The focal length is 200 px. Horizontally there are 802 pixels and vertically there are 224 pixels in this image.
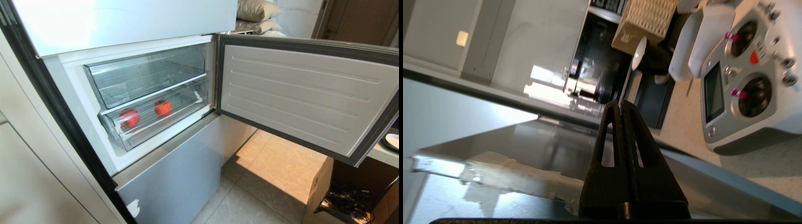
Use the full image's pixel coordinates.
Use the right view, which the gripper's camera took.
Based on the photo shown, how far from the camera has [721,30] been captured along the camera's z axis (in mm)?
387

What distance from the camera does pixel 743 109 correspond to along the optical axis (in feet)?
0.792

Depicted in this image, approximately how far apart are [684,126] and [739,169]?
16.4 centimetres

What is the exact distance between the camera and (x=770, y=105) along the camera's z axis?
205 millimetres

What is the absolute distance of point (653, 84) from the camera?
2.181 ft

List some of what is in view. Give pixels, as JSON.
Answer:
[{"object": "bench", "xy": [683, 137]}, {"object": "remote controller", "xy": [749, 74]}]

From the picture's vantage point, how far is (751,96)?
0.233 meters

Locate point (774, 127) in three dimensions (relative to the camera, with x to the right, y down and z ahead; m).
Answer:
(0.177, 0.015, 0.204)

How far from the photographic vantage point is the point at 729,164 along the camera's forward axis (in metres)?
0.301

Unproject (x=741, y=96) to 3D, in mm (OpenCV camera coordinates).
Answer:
(171, -20, 246)

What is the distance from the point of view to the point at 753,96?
23.1cm

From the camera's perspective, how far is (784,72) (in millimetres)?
198
